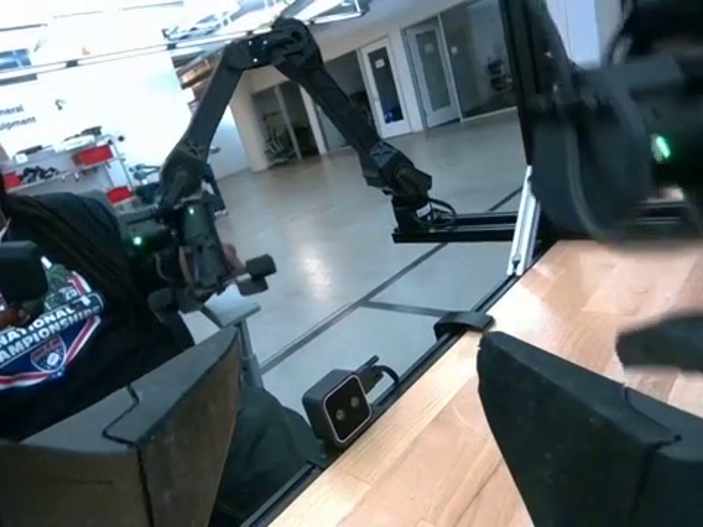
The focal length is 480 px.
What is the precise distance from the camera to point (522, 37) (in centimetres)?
58.1

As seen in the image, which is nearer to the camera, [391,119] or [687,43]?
[687,43]

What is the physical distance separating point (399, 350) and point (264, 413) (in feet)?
4.652

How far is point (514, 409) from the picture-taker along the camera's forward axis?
0.091m

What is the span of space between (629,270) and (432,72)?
17.248 feet

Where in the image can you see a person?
(2,314)

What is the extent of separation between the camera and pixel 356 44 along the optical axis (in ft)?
17.262

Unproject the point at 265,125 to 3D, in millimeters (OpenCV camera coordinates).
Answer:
(-1042, -1670, 5655)

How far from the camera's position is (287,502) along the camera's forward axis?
0.343m

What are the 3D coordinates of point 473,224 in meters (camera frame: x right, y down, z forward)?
(0.195, -0.062, 0.784)

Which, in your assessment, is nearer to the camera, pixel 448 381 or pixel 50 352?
pixel 448 381

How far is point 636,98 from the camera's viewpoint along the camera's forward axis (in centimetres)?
20.0

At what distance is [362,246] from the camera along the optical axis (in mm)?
3734

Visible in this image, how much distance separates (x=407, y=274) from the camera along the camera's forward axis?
2978mm

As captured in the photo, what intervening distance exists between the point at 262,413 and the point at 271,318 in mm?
2166

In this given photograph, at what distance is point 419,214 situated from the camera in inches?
32.34

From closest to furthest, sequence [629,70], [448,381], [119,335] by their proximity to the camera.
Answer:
[629,70] < [448,381] < [119,335]

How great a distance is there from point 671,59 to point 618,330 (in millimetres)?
293
